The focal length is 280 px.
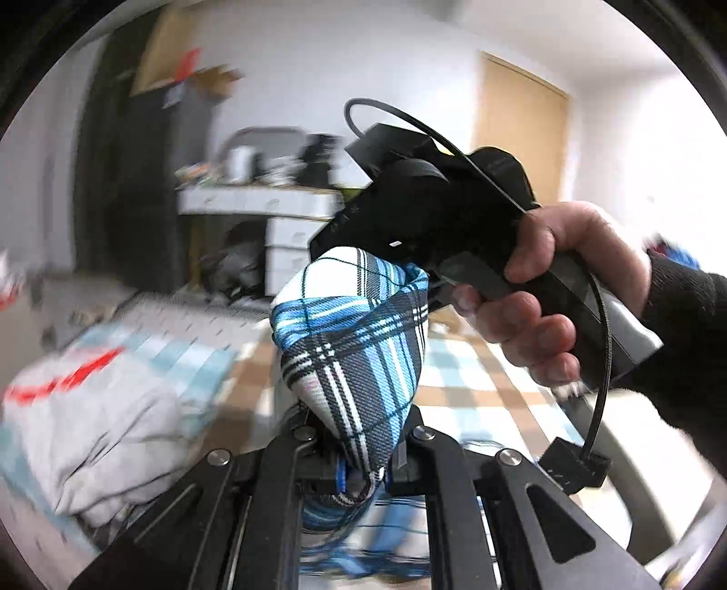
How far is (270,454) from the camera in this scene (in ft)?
0.245

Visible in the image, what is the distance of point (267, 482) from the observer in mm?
63

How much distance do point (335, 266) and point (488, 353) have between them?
2.026 feet

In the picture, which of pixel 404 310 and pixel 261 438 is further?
pixel 261 438

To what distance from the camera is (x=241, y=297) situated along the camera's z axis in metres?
1.528

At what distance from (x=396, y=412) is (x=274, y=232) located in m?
1.386

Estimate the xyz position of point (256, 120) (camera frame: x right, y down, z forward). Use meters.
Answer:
(-0.655, -1.183, 1.374)

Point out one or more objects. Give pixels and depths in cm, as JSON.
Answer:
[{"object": "wooden door", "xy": [522, 132], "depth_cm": 144.4}, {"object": "white cluttered desk", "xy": [272, 204], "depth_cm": 126.2}]

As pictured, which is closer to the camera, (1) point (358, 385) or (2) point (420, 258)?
(1) point (358, 385)

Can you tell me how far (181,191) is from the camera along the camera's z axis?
1155 millimetres

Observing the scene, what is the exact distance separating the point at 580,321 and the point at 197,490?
143mm

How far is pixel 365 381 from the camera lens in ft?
0.264

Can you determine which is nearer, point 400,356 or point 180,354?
point 400,356

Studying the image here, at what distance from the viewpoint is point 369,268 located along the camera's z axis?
95mm

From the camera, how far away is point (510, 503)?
0.177 ft

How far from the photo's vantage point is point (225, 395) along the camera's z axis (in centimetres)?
38.6

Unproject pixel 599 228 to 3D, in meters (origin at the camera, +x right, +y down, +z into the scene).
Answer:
(0.103, -0.036, 0.088)

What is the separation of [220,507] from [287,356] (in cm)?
4.8
